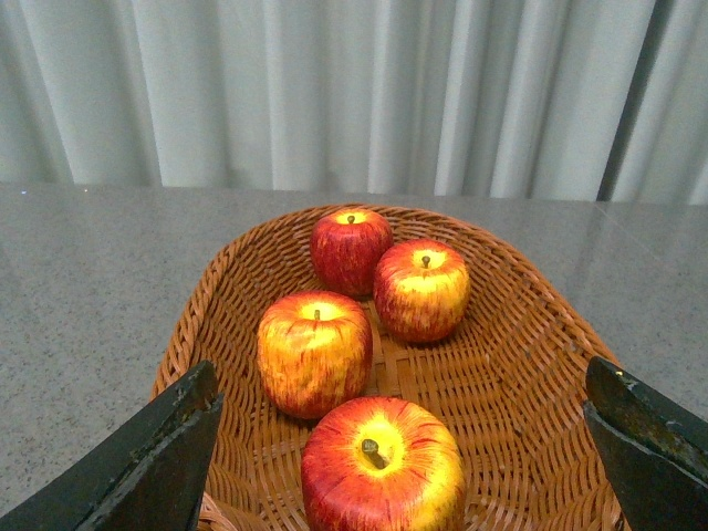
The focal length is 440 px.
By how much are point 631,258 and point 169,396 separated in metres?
0.534

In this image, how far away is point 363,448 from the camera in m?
0.174

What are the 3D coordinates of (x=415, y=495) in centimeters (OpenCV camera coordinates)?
(2.3, 8.2, 16.2)

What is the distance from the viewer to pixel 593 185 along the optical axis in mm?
645

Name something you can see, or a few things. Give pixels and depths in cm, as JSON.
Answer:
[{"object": "basket", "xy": [531, 365], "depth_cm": 28.1}]

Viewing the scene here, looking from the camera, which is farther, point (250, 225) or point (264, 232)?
point (250, 225)

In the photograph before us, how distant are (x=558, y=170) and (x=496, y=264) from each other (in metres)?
0.388

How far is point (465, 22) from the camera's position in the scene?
53.9 cm

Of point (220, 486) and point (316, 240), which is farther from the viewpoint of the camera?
point (316, 240)

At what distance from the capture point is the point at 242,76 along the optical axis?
60.9 centimetres

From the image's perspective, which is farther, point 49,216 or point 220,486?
point 49,216

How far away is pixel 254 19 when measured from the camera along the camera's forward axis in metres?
0.562

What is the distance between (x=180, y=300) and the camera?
0.395 metres

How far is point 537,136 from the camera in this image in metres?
0.625

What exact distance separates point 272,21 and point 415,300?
427 mm

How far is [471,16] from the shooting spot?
534 millimetres

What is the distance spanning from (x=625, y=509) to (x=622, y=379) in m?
0.026

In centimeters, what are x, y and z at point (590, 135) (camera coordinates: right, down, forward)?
(33.1, -19.1, 61.4)
